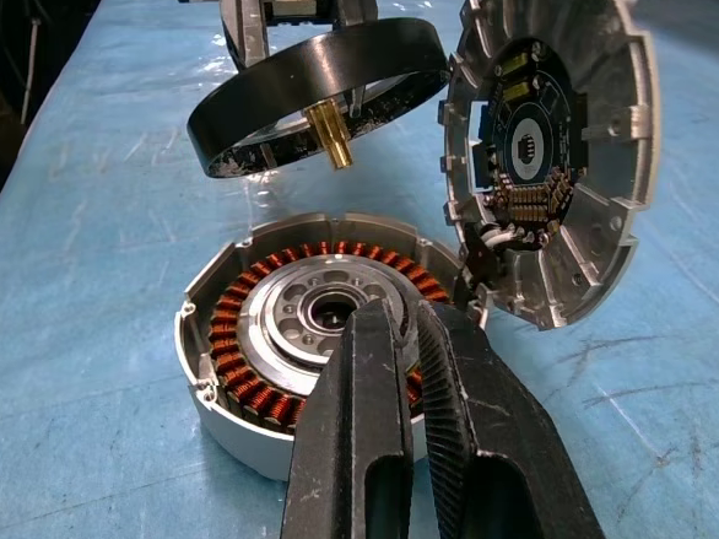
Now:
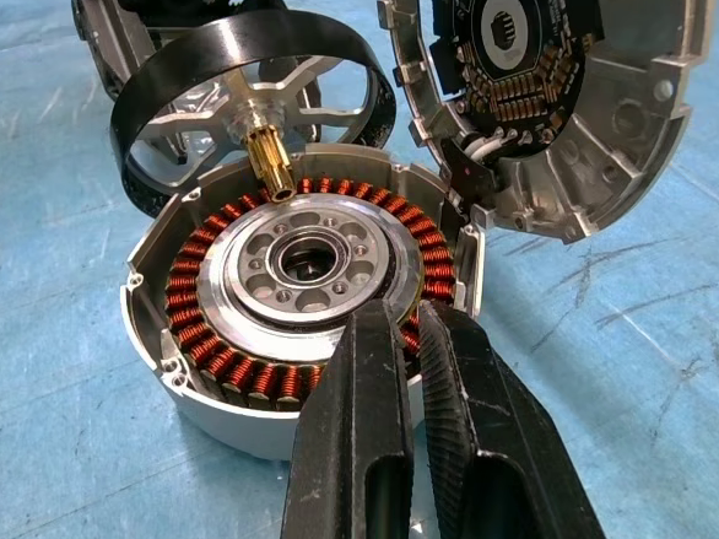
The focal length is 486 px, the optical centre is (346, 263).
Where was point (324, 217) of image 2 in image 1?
[352, 277]
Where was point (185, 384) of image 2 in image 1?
[214, 401]
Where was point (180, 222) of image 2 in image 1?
[232, 265]
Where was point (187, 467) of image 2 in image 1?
[201, 475]
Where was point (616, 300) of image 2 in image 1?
[606, 384]
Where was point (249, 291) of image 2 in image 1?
[280, 331]
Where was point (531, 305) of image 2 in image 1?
[527, 379]
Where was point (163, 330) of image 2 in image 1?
[203, 354]
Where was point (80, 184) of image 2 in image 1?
[150, 219]
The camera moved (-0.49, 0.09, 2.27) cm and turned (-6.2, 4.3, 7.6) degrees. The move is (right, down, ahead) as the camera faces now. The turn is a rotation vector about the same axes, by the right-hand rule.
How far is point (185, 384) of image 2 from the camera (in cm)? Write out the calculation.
Match in image 1: (214, 401)
Lens distortion: small
Corrected for the turn = (214, 401) rotated by (6.2, -4.3, -7.6) degrees = (194, 367)
Disparity in y = 367 - 384 = -17 px
Pixels from centre = 367 - 263 = 104 px
Depth = (focal length * move down - pixels from centre * move ahead) / disparity = (486 * 0.09 - 104 * 2.27) / (-17) = (43.74 - 236.08) / (-17) = -192.34 / (-17) = 11.3 cm
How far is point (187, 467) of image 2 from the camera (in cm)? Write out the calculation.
Match in image 1: (201, 475)
Lens distortion: small
Corrected for the turn = (201, 475) rotated by (6.2, -4.3, -7.6) degrees = (193, 438)
Disparity in y = 438 - 467 = -29 px
Pixels from centre = 438 - 263 = 175 px
Depth = (focal length * move down - pixels from centre * move ahead) / disparity = (486 * 0.09 - 175 * 2.27) / (-29) = (43.74 - 397.25) / (-29) = -353.51 / (-29) = 12.2 cm
